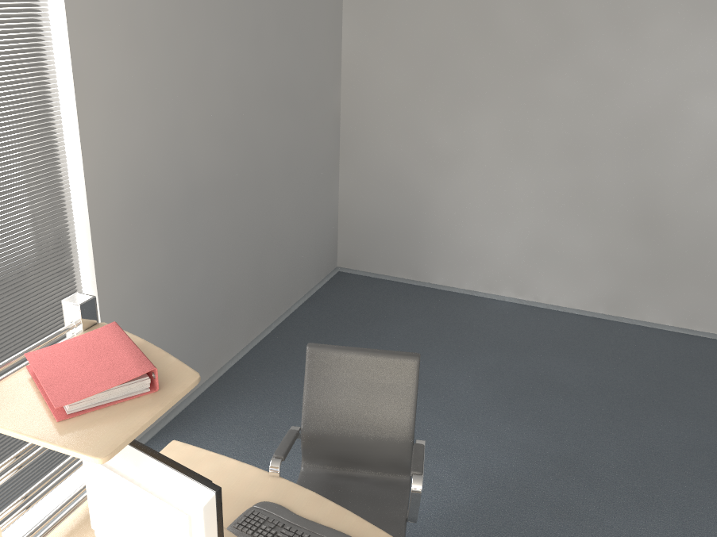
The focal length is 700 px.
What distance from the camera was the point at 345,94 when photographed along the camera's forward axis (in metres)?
5.93

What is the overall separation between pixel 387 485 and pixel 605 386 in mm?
2332

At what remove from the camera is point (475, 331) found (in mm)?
5467

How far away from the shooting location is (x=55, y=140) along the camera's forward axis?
3143 millimetres

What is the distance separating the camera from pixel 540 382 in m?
4.80

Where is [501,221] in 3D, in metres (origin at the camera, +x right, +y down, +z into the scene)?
(1.18, -0.39, 5.81)

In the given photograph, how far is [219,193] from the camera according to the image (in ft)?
14.4

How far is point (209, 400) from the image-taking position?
14.6ft

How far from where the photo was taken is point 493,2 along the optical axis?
207 inches

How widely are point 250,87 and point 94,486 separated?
310 centimetres

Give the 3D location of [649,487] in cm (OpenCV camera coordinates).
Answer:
(157, 118, 384)

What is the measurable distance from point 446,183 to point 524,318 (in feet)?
4.18

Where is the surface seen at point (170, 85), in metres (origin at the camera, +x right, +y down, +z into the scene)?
(-1.01, -0.98, 3.74)

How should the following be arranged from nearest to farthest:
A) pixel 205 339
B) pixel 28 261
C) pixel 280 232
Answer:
pixel 28 261 < pixel 205 339 < pixel 280 232

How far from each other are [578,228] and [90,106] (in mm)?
3842

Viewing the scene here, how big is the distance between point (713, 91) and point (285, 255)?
329 centimetres

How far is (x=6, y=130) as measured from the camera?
2878 mm

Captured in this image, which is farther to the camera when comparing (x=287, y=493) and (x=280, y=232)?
(x=280, y=232)

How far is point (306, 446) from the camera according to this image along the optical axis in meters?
3.05

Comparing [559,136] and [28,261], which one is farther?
[559,136]

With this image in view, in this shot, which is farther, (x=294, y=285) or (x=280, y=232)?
(x=294, y=285)

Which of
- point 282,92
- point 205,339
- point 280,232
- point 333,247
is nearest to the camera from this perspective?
point 205,339

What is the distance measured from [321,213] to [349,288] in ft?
2.31
